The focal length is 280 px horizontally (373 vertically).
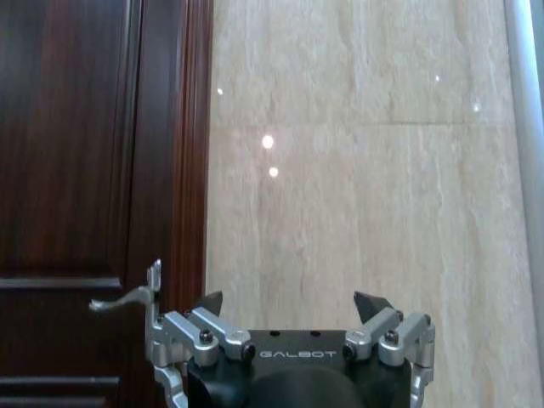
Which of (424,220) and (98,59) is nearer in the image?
(424,220)

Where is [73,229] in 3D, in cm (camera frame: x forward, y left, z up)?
(52.3, 38.4, -3.3)

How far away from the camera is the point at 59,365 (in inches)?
19.26

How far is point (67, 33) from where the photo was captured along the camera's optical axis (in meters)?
0.58

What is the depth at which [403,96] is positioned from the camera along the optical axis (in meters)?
0.43

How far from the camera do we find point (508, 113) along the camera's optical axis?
41.8 centimetres

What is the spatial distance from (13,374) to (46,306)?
0.335 feet

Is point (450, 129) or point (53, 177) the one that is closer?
point (450, 129)

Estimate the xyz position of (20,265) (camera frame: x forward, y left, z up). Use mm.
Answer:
(517, 480, -84)

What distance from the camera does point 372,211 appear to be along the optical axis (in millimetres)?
409

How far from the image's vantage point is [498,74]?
42.8cm

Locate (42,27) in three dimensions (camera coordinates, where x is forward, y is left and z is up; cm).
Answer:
(57.9, 49.0, 28.4)

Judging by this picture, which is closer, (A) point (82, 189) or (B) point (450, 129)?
(B) point (450, 129)

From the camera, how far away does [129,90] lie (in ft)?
1.82

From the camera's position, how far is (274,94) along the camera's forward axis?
1.450ft

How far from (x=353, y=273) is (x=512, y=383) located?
23.5 centimetres

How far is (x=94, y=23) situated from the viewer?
1.892 feet

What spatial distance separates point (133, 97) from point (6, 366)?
17.10 inches

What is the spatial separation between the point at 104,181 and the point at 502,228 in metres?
0.68

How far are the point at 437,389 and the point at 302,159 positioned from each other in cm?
30.9

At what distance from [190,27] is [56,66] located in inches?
13.29
